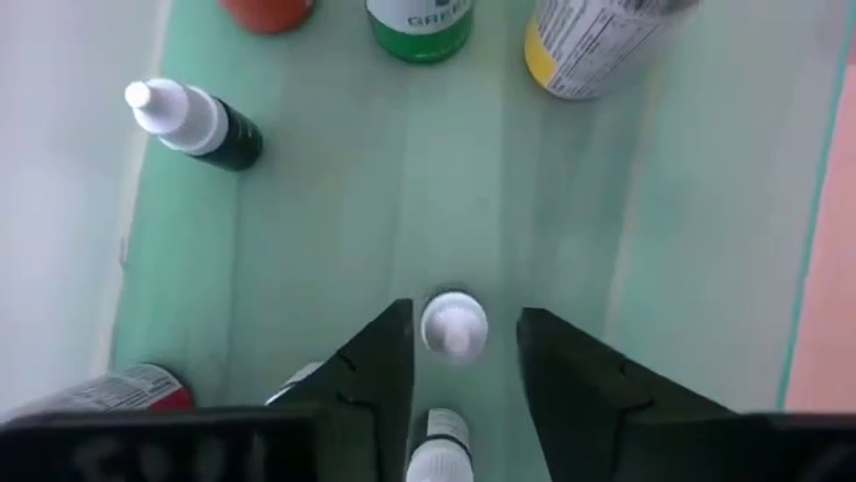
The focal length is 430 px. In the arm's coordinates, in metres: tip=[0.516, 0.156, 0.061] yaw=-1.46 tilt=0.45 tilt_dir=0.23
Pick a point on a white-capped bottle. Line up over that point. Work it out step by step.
White-capped bottle: at (455, 323)
Spot straight below the gripper: (471, 320)
Error right in the picture: about -0.004 m
Error up in the picture: about 0.000 m
Picture right, in the arm's axes = (cos(yaw), sin(yaw)) = (cos(-1.46), sin(-1.46)) = (0.111, -0.994)
Picture up, in the arm's axes = (-sin(yaw), cos(yaw)) = (0.994, 0.111)
Move = error right * picture right + error up * picture up = -0.004 * (0.111, -0.994) + 0.000 * (0.994, 0.111) = (0.000, 0.004) m
Goal = tip + move = (0.516, 0.156) + (0.000, 0.004) = (0.516, 0.160) m
Distance to move = sqrt(0.000^2 + 0.004^2) = 0.004 m
Already lined up (within 0.02 m)? 0.004 < 0.02, so yes
